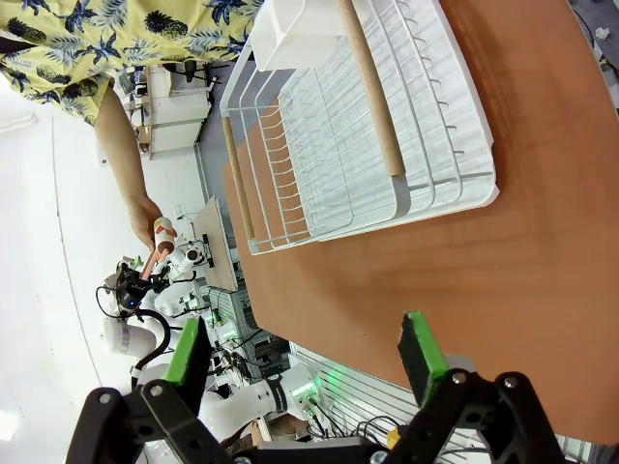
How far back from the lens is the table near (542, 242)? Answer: 28.7cm
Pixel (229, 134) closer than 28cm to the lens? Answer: nope
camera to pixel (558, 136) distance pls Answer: 24.8cm
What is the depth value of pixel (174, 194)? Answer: 507.0cm
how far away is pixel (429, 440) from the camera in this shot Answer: 9.0cm
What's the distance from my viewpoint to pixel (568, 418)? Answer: 26.6cm
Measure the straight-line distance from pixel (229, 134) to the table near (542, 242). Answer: 55.3cm
